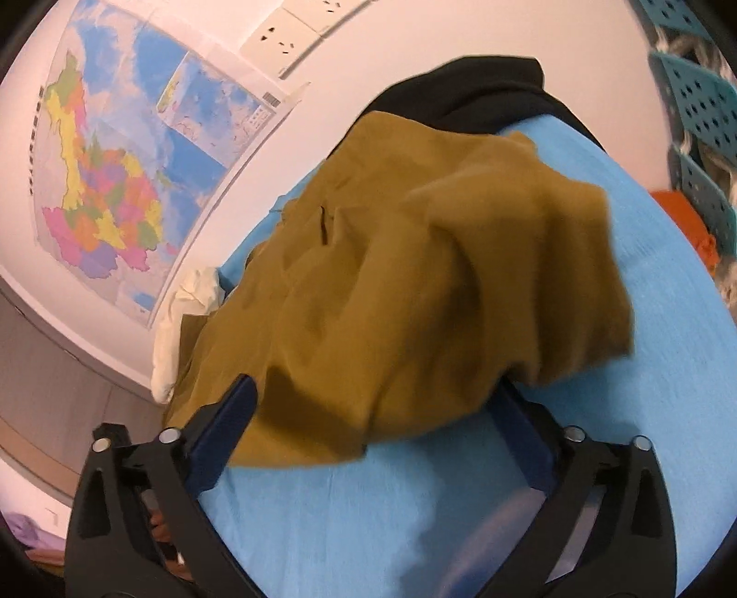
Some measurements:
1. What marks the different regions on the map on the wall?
Patches of different colours
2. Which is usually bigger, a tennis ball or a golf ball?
A tennis ball is bigger than a golf ball.
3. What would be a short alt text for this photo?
Gripper over brown cloth on blue surface
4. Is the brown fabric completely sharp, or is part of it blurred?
Part of it is blurred
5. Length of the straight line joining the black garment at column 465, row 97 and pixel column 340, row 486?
0.321 meters
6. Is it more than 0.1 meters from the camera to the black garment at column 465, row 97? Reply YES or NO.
YES
